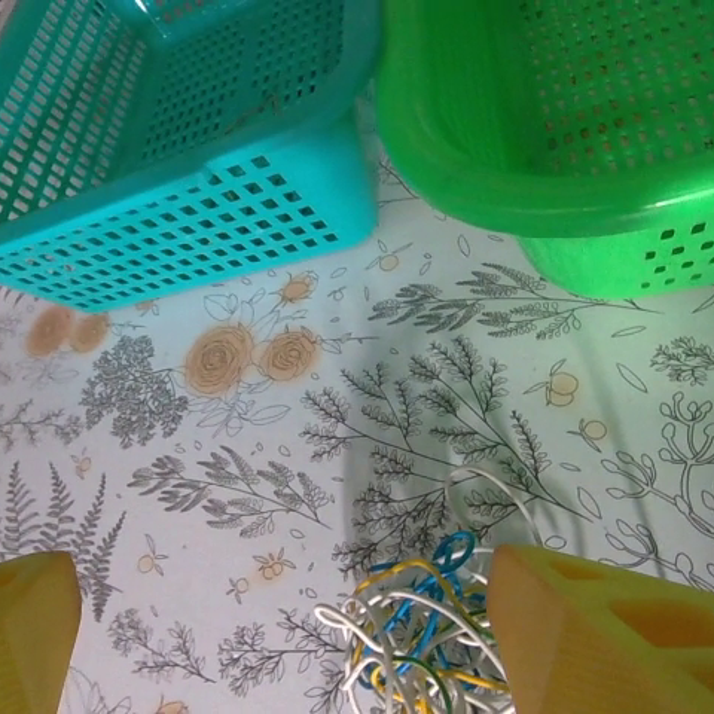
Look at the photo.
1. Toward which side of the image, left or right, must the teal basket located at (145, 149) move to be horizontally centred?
Right.
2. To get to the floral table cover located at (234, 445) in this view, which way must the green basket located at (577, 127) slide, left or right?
Left.
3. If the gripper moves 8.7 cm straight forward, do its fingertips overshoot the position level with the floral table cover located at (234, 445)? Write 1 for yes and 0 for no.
0
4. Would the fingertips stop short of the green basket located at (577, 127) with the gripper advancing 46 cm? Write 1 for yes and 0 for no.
0
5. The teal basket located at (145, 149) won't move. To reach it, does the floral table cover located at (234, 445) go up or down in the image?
Up.
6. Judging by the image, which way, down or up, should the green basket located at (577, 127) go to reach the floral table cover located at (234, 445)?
Down.
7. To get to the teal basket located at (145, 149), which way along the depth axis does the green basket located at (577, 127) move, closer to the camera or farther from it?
Farther.
